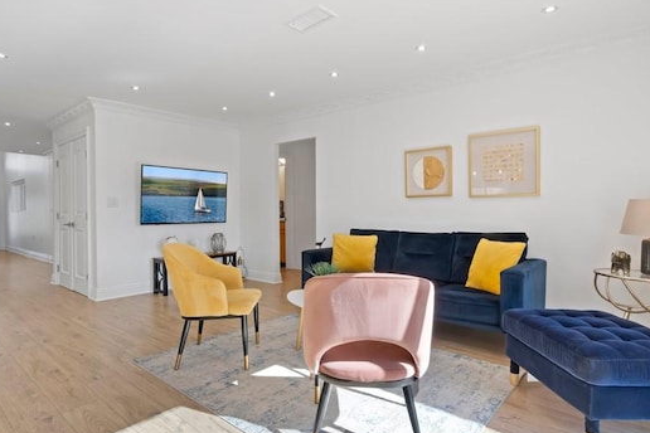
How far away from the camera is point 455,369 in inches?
107

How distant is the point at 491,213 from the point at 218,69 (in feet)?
10.2

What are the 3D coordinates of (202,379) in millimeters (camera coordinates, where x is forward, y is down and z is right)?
(2564, 1095, -821)

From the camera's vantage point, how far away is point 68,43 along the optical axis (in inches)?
125

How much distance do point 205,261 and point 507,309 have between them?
2.42 meters

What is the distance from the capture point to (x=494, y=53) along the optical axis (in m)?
3.48

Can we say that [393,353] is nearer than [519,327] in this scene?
Yes

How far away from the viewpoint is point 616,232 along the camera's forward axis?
3195mm

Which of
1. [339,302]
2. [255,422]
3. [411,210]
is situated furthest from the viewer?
[411,210]

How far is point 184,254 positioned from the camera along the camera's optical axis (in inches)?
127

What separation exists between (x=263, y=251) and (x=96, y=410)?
4000mm

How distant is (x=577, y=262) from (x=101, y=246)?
17.6ft

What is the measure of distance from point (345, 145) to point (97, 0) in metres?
3.11

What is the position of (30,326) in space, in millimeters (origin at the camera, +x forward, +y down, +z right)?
(3834, 1101, -2925)

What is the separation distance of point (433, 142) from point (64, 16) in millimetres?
3480

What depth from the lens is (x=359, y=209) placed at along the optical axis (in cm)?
495

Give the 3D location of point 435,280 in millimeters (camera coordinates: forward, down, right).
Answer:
(3777, 633, 1094)

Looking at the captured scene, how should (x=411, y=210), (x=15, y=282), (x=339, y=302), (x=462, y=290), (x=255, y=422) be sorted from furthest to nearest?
(x=15, y=282)
(x=411, y=210)
(x=462, y=290)
(x=255, y=422)
(x=339, y=302)

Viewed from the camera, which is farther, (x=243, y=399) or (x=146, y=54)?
(x=146, y=54)

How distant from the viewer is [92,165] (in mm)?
4948

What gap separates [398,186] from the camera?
15.0ft

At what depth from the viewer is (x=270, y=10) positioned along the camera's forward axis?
106 inches
